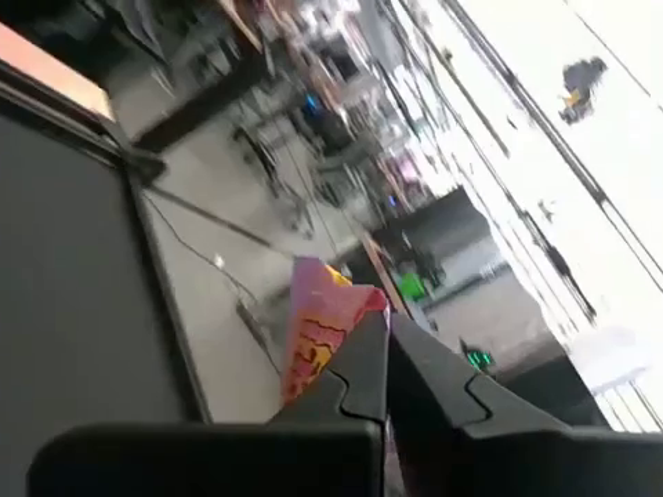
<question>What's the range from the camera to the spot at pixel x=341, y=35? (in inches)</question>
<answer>155.6 inches</answer>
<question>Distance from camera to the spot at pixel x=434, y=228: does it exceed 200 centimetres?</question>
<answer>yes</answer>
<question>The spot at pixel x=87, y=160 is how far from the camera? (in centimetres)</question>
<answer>67.5 centimetres</answer>
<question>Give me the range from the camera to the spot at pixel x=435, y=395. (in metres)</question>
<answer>0.064 metres</answer>
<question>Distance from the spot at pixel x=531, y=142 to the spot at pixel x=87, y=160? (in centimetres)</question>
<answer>362.6 centimetres</answer>
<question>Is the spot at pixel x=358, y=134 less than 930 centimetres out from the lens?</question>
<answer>yes</answer>
